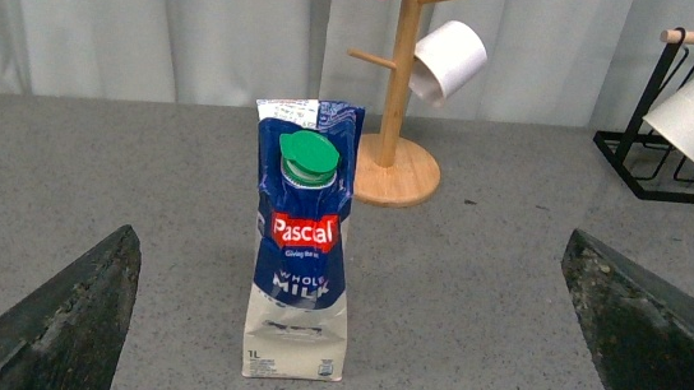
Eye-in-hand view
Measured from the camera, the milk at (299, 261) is 11.1 inches away.
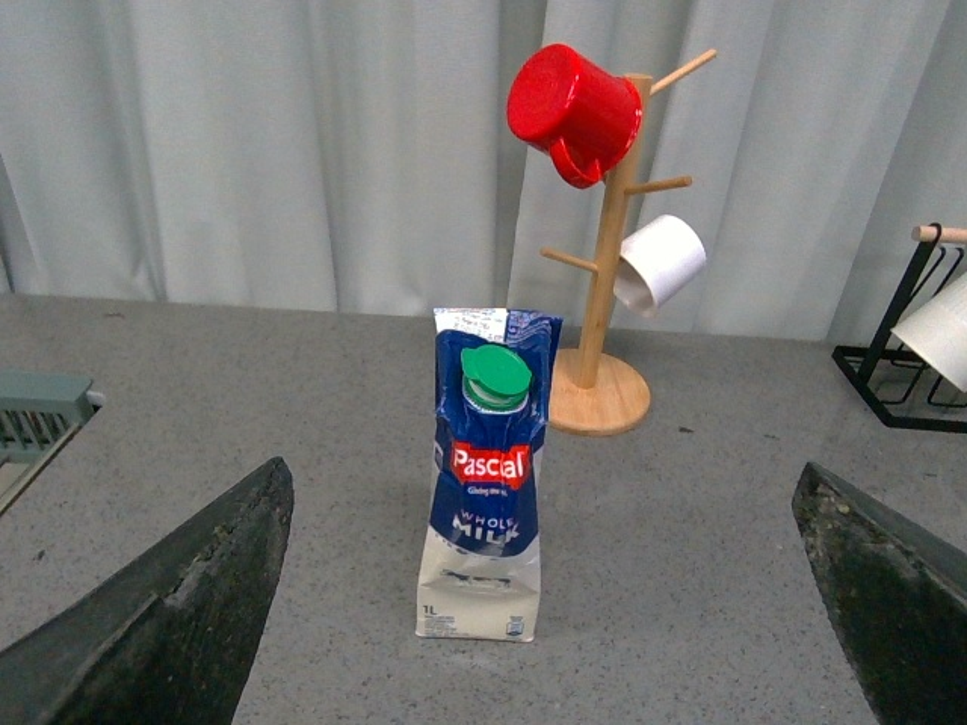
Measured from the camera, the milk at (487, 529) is 11.4 inches away.
